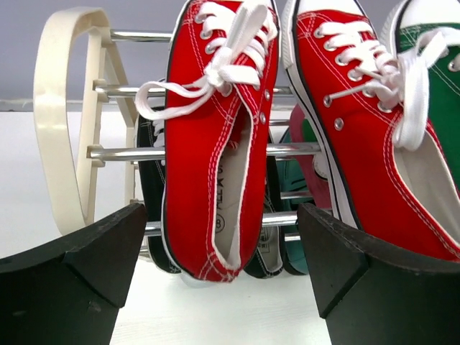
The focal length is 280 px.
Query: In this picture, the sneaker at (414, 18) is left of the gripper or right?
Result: right
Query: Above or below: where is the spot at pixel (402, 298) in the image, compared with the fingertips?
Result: below
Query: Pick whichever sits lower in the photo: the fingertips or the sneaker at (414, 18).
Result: the fingertips
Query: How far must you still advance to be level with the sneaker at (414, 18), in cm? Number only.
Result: 17.8
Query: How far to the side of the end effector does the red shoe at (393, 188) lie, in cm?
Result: right 9.9
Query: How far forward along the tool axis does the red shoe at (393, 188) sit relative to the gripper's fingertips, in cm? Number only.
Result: 1.4
